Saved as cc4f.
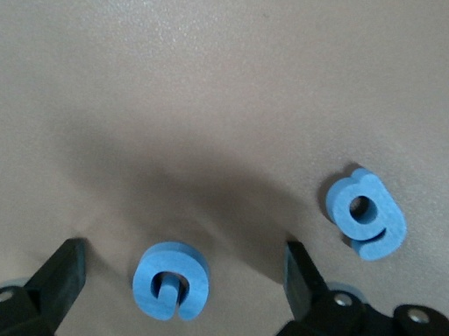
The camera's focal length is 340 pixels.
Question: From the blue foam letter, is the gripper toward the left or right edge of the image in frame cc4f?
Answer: right

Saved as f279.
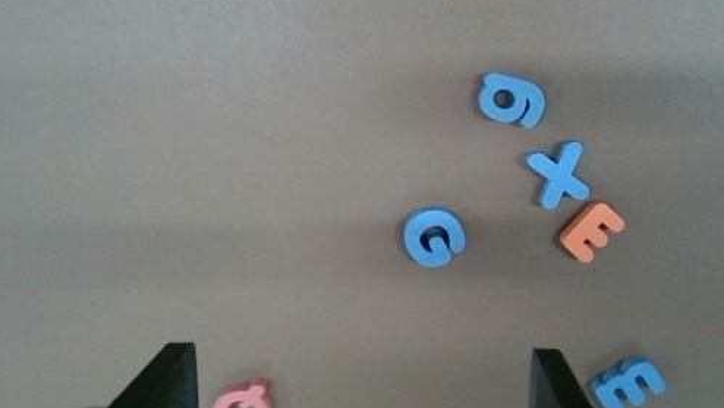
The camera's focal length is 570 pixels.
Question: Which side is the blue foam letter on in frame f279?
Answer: right

